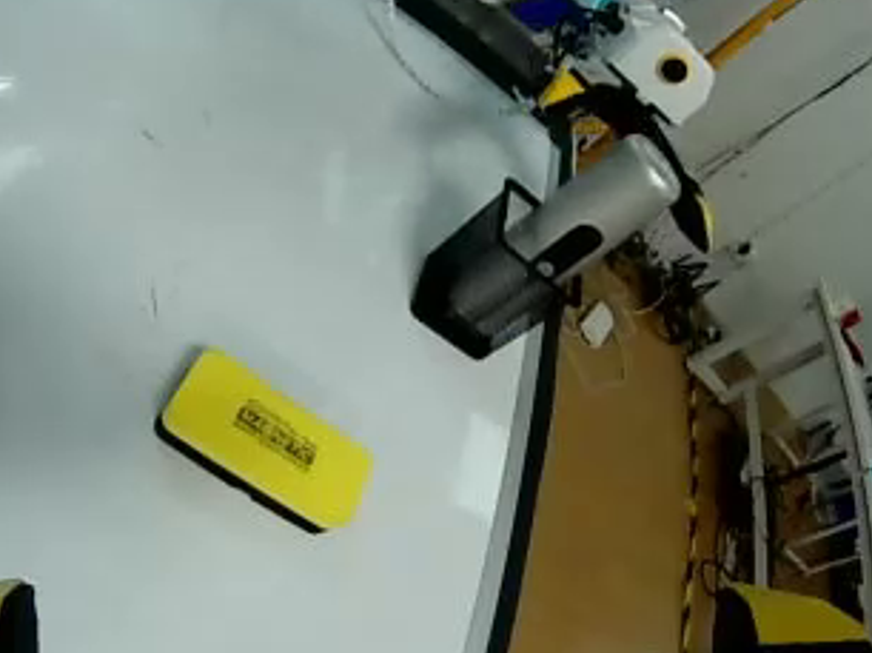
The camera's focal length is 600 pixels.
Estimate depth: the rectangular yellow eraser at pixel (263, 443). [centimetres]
about 29.1 cm
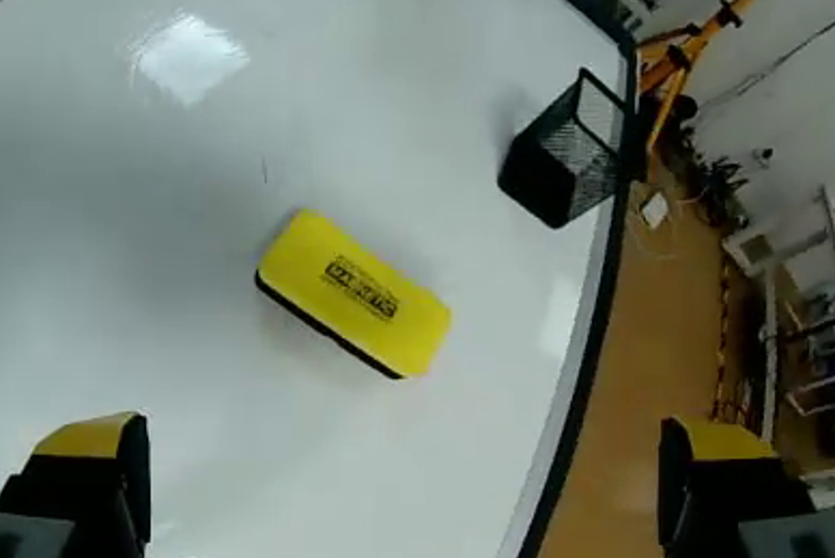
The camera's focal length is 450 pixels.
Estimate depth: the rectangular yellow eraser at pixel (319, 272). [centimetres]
about 24.2 cm
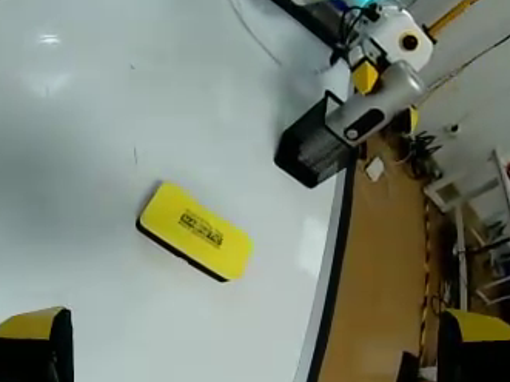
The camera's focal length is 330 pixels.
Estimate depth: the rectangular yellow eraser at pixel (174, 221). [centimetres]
about 28.5 cm
